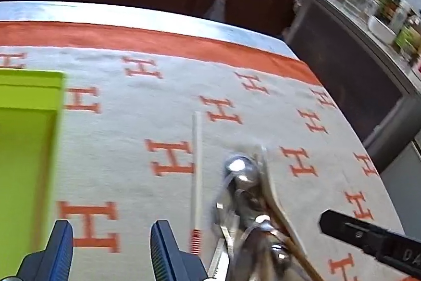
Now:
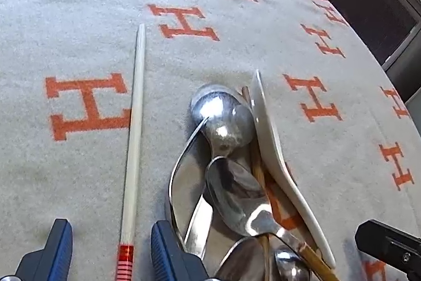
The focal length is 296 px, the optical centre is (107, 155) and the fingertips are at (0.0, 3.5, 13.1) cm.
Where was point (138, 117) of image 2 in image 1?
[198, 167]
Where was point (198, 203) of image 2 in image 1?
[229, 214]
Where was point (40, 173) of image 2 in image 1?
[149, 192]
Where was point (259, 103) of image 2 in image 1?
[263, 164]
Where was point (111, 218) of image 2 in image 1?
[187, 218]
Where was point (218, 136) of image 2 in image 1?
[241, 180]
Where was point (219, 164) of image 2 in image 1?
[242, 194]
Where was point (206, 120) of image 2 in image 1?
[234, 171]
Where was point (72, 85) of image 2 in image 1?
[161, 146]
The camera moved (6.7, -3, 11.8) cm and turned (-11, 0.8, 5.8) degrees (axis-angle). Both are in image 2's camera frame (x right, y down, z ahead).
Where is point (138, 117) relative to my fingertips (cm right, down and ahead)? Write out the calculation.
Same point in image 1: (198, 167)
Lens distortion: too large to triangulate
Depth by eye ≈ 15.8 cm
Right of the camera = (x − centre x) × depth ÷ focal length = (138 − 107) × 15.8 ÷ 296 = 1.7 cm
Down from the camera = (y − centre y) × depth ÷ focal length = (117 − 155) × 15.8 ÷ 296 = -2.0 cm
From the fingertips = (right, down, depth) − fingertips = (1.7, -2.0, 15.8) − (0.0, 3.5, 13.1) = (1.7, -5.5, 2.7) cm
Would the fingertips close on that exact spot? no
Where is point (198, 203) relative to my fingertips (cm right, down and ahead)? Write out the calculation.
Same point in image 1: (229, 214)
Lens distortion: too large to triangulate
Depth by eye ≈ 13.1 cm
Right of the camera ≈ 4.2 cm
Down from the camera ≈ 2.2 cm
From the fingertips = (right, down, depth) − fingertips = (4.2, 2.2, 13.1) − (0.0, 3.5, 13.1) = (4.2, -1.3, 0.0) cm
Would the fingertips close on that exact spot? maybe
